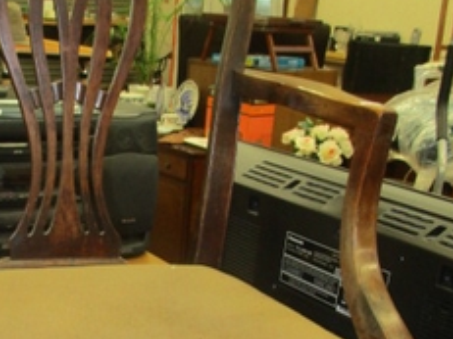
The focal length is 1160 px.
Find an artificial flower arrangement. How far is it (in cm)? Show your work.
Position in the image: (320, 142)
Edge pixels: (283, 134), (352, 151)
Apparent size = √((352 − 283)² + (151 − 134)²) = 71 px
Actual size ≈ 11.9 cm
Depth = focal length × actual size ÷ apparent size = 1160 × 11.9 ÷ 71 = 194.4 cm
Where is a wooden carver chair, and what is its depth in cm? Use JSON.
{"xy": [93, 318], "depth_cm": 120.7}
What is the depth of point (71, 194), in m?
1.440
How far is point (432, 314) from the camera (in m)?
1.383
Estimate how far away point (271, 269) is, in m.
1.625
